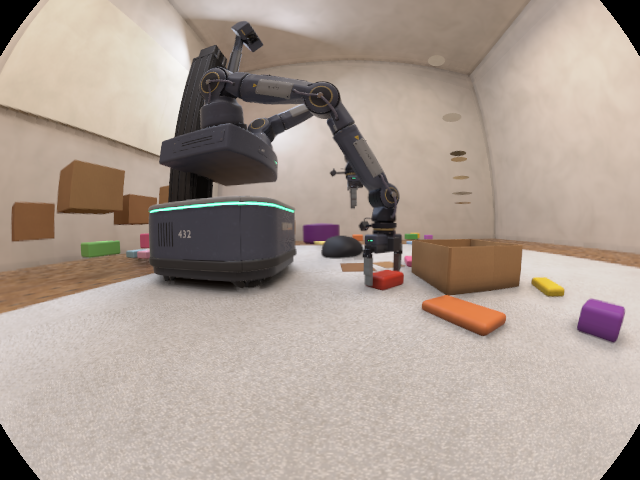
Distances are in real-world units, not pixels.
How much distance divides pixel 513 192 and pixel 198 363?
351.0 centimetres

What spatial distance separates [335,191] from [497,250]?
2552mm

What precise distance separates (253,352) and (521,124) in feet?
11.395

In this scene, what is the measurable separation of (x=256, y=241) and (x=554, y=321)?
2.230 ft

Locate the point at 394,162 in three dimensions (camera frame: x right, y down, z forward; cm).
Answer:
(101.5, -105.6, 278.8)

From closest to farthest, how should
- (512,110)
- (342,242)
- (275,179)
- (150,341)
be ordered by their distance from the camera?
(150,341)
(275,179)
(342,242)
(512,110)

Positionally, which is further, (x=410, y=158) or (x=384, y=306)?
(x=410, y=158)

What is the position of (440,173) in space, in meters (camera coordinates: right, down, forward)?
(1.703, -0.940, 2.729)

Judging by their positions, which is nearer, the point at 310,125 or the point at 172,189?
the point at 172,189

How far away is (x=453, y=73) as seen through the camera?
256.6 centimetres

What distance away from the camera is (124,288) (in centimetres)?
47.3

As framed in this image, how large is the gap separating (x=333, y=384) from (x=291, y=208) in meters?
0.660

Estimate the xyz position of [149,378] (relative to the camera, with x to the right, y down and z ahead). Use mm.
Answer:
(-192, 156, 163)

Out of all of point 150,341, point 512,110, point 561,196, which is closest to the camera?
point 150,341

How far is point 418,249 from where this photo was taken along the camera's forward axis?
67.3 centimetres

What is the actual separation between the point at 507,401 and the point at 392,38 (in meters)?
3.725

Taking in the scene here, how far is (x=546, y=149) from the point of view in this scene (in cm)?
141.7

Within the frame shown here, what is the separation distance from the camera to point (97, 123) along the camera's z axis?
2.981ft

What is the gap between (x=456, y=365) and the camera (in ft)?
0.652

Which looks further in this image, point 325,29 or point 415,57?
point 415,57

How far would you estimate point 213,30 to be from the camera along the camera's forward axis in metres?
1.778

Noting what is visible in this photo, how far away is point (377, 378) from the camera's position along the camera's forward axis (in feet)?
0.665

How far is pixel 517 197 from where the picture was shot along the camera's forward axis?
2104mm
